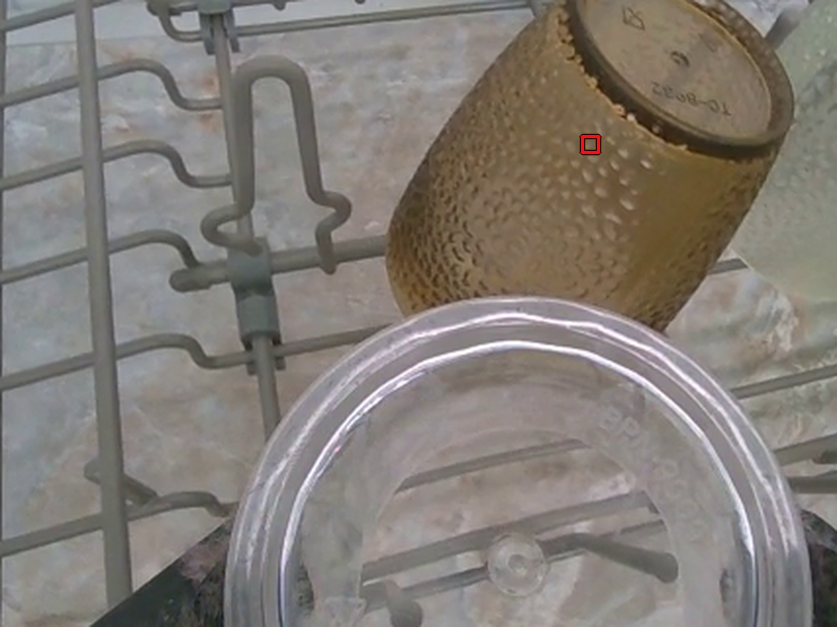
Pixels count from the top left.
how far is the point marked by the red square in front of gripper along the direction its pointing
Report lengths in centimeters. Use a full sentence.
In the gripper's forward direction, the gap from the tips to the point marked by the red square measures 6.2 centimeters.
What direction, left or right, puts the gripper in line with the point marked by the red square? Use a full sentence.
For alignment with the point marked by the red square, the direction of travel is right.
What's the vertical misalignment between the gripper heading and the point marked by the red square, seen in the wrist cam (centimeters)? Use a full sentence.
In the end effector's frame, the point marked by the red square's up/down displacement from the approach line is 3.4 centimeters up.
